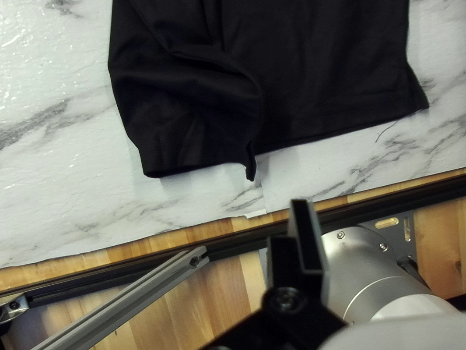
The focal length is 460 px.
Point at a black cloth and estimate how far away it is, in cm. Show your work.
Pixel: (272, 78)
Endpoints: (110, 75), (414, 75)
Size in pixels = 414 - 110 = 304 px
Real size ≈ 30.7 cm
Depth = focal length × real size / size in pixels = 460 × 30.7 / 304 = 46.5 cm
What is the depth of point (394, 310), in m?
0.37
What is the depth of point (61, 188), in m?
0.46
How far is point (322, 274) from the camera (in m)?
0.11
